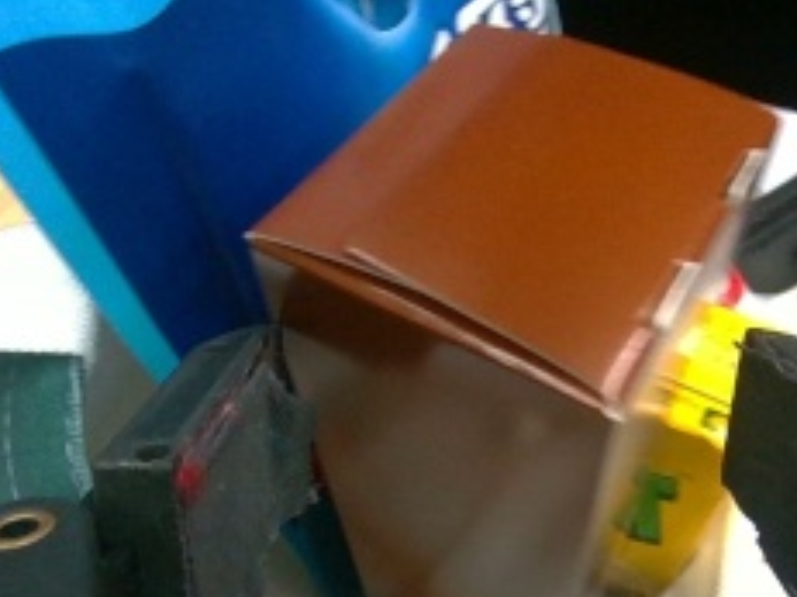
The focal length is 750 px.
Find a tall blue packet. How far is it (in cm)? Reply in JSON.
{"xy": [160, 70], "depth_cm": 9.6}
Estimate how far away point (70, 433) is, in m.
0.119
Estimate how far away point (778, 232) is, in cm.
27.4
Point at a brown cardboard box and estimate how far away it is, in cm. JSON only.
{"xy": [481, 243], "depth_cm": 10.1}
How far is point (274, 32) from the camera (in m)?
0.114
